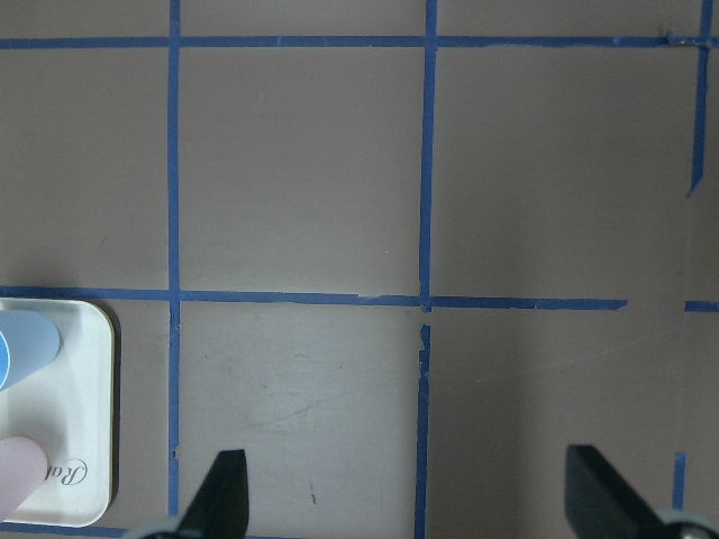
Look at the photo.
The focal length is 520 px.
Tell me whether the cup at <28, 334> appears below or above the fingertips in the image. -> Above.
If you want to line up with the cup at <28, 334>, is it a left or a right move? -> Left.
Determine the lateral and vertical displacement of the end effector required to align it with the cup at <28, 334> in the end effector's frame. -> 30.8 centimeters to the left, 2.9 centimeters down.
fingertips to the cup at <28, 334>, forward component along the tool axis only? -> Approximately 29.7 centimeters.
